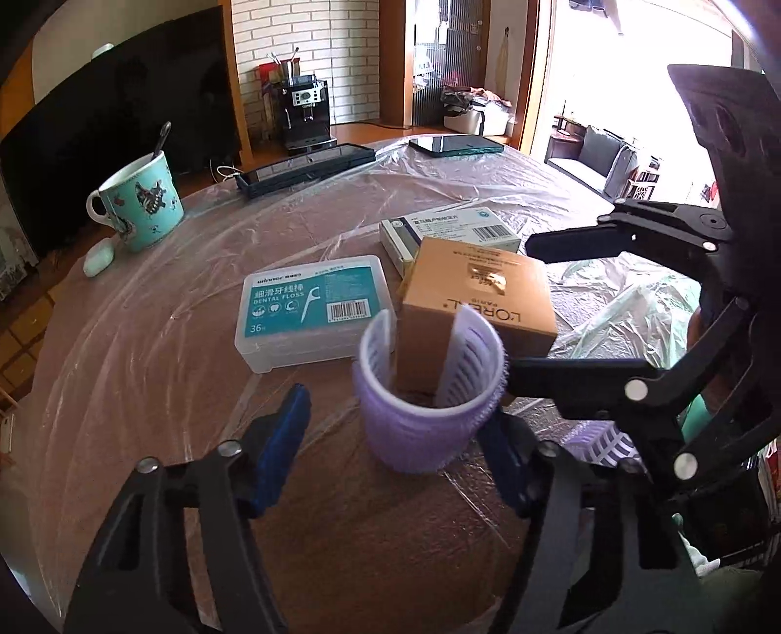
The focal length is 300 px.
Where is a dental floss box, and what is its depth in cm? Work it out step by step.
Position in the image: (312, 307)
Opposite edges: (236, 327), (390, 297)
Size in pixels = √((390 − 236)² + (327 − 297)²) = 157 px
True size ≈ 7.9 cm
Depth = focal length × true size / size in pixels = 300 × 7.9 / 157 = 15.1 cm
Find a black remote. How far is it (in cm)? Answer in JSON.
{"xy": [308, 168], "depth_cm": 28.5}
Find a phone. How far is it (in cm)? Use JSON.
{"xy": [454, 144], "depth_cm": 37.5}
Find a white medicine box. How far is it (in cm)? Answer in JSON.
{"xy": [449, 229], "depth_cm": 20.3}
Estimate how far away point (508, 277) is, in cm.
11.1
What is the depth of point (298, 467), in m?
0.12
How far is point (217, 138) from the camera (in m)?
0.96
